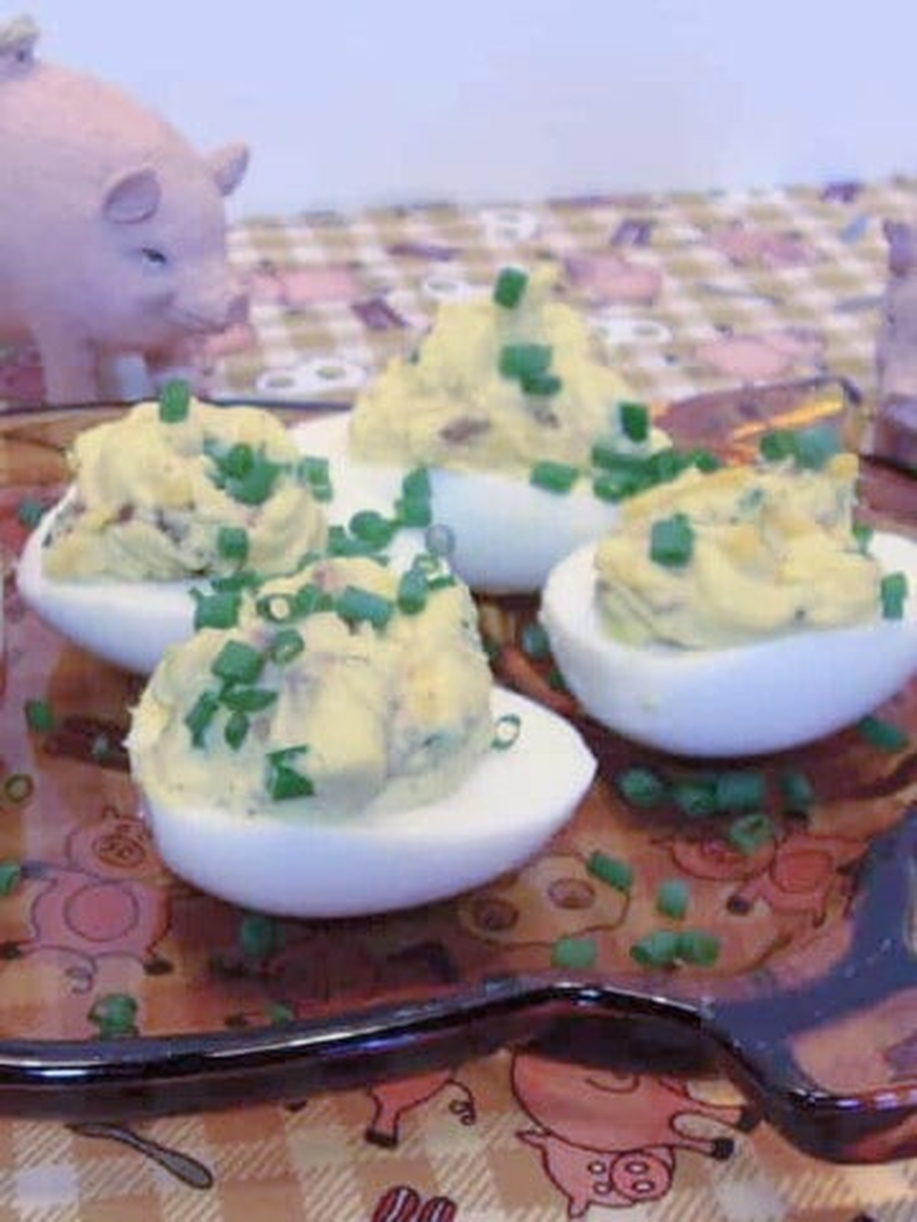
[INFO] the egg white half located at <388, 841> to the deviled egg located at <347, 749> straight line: 0.5 inches
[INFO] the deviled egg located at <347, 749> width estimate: 1.7 inches
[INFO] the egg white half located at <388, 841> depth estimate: 14.6 inches
